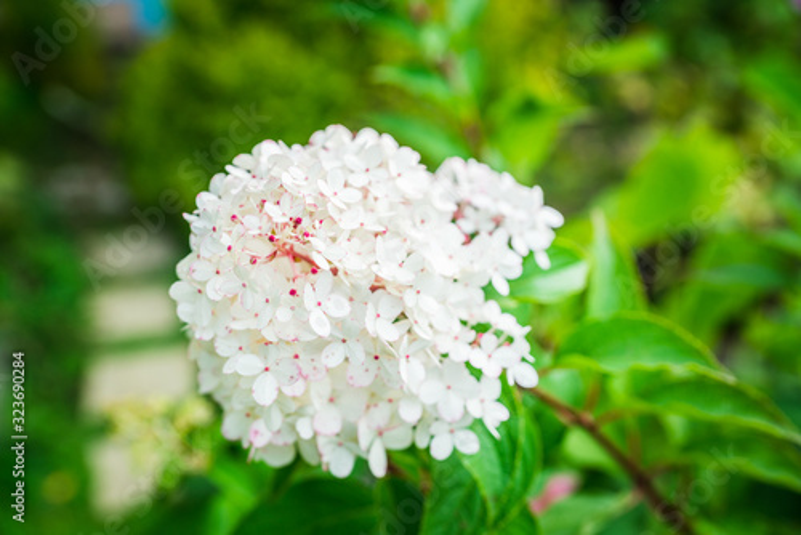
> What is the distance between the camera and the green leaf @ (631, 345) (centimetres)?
55
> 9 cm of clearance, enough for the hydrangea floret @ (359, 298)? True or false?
False.
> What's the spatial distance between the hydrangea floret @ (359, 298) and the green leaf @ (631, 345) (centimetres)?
14
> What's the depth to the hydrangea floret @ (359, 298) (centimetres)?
49
